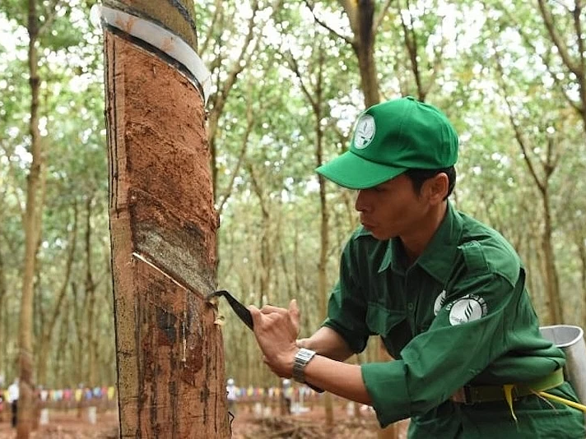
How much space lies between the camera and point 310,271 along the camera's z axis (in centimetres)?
2823

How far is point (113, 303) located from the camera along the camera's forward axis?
1.45m

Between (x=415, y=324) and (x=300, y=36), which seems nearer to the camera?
(x=415, y=324)

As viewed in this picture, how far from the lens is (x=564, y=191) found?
19.3 meters

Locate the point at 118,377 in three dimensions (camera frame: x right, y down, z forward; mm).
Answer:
(-354, 322, 1426)

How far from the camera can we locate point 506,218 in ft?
72.3

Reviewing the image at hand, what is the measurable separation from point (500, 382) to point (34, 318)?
26010 millimetres

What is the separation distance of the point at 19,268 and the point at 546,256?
14.8 meters

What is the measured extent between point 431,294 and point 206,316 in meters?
0.66

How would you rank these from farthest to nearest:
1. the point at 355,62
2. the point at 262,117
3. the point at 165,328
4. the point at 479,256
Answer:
the point at 262,117 → the point at 355,62 → the point at 479,256 → the point at 165,328

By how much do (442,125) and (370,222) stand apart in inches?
11.9

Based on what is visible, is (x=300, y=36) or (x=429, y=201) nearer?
(x=429, y=201)

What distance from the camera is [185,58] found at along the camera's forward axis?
63.7 inches

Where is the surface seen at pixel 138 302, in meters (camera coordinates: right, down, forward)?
(-0.31, 0.17, 1.43)

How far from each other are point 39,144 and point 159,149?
25.0ft

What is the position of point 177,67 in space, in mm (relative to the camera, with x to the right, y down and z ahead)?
(-263, -345, 1597)

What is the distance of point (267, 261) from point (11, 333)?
21.0 meters

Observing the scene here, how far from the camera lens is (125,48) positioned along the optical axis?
156 centimetres

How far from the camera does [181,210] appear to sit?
151 cm

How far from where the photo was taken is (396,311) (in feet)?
6.62

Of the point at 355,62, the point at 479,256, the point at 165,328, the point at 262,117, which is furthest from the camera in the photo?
the point at 262,117

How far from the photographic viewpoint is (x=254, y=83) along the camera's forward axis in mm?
12322

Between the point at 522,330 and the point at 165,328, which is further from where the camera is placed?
the point at 522,330
